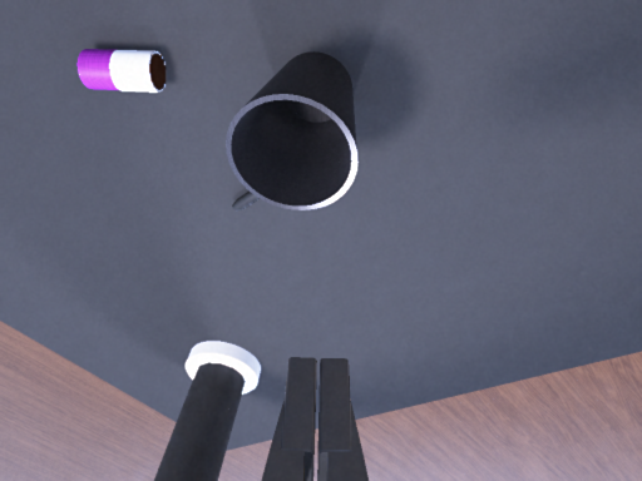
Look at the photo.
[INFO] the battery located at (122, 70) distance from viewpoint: 30 cm
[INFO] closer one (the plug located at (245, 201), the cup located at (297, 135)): the cup
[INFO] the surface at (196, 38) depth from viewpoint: 30 cm
